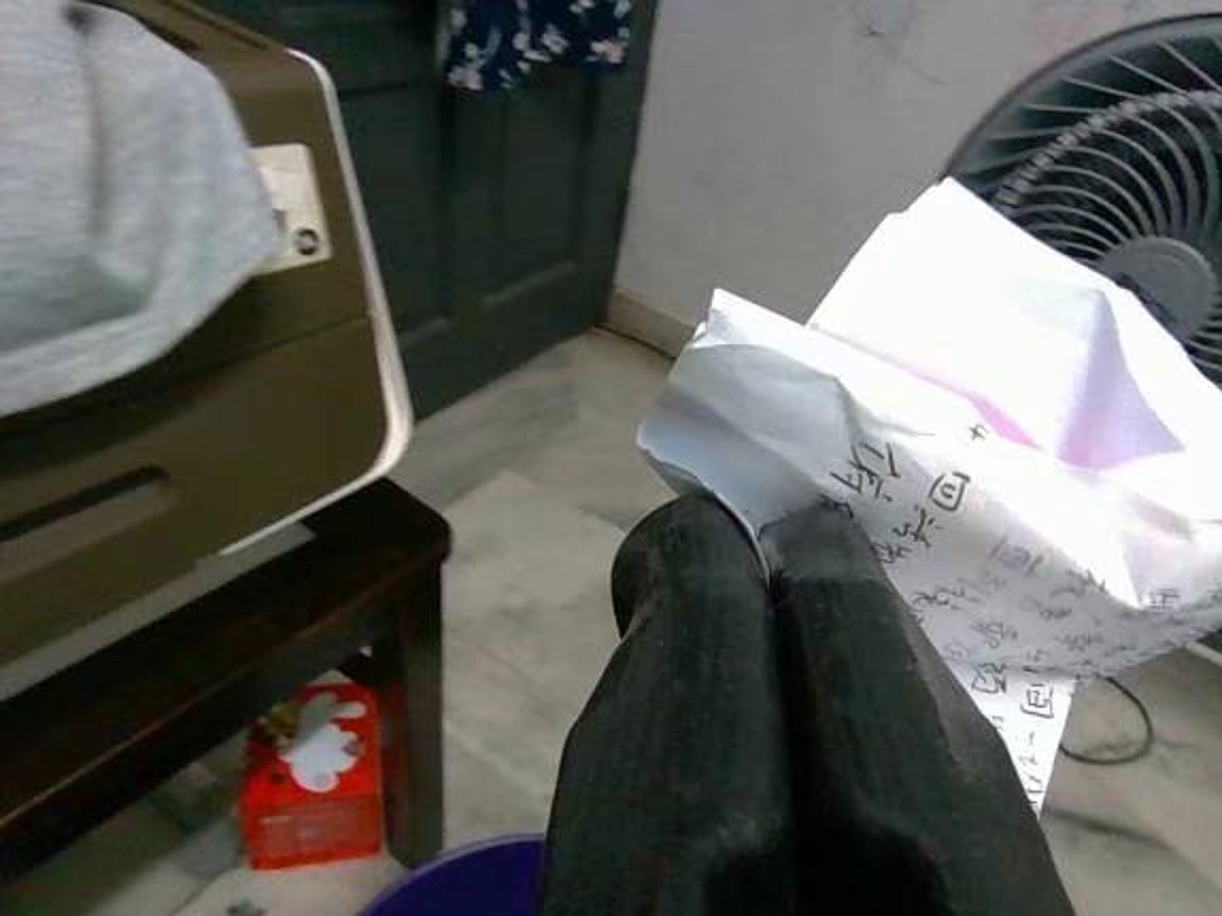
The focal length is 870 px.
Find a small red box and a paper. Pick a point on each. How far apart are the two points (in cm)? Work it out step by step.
Small red box: pixel (313, 791), depth ≈ 74.2 cm
Paper: pixel (1070, 504), depth ≈ 9.7 cm
Offset in the image plane ≈ 43.4 cm
Depth offset = 74.2 − 9.7 = 64.5 cm
Distance = √(offset in the image plane² + depth offset²) = √(43.4² + 64.5²) = 77.7 cm
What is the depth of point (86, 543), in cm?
33.6
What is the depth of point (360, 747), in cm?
77.4
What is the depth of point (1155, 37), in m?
0.413
